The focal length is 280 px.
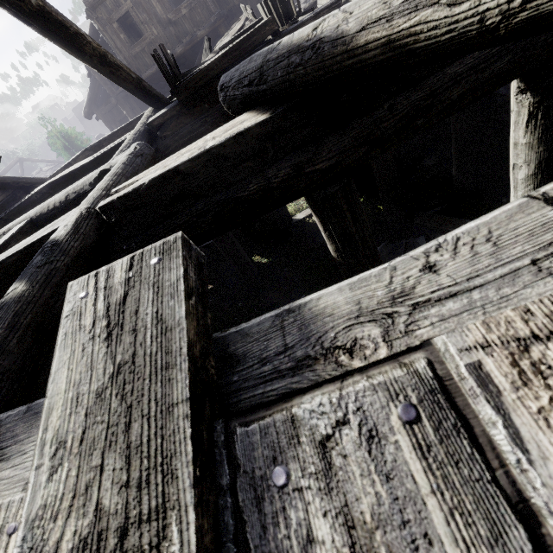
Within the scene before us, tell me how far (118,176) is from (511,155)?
486 centimetres

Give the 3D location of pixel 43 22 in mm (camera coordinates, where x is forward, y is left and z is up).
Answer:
(4023, 3388, 3703)

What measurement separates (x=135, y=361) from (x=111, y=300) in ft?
0.82

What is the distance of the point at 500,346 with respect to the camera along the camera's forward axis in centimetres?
52

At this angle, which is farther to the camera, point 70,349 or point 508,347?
point 70,349

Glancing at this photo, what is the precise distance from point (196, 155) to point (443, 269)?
2.40 metres

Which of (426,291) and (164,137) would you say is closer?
(426,291)

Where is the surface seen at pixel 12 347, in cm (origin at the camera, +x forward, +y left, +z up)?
(169, 161, -44)

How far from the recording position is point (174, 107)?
5609 mm

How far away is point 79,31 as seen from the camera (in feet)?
14.9

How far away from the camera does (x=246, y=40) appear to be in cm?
499

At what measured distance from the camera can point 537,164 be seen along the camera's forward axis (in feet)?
10.3

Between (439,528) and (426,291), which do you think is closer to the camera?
(439,528)

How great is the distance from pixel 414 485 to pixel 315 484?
0.57 ft

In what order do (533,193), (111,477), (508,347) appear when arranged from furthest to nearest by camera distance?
(533,193), (111,477), (508,347)

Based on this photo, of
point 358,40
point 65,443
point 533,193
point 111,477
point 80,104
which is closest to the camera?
point 111,477

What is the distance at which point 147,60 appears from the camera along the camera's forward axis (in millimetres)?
12977

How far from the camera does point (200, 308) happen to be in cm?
82

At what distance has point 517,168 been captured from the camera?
333 cm

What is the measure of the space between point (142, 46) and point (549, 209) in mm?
17139

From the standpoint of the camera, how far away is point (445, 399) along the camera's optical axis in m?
0.51

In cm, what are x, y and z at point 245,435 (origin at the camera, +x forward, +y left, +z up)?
(62, 7, -36)

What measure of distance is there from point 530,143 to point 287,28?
16.3 feet
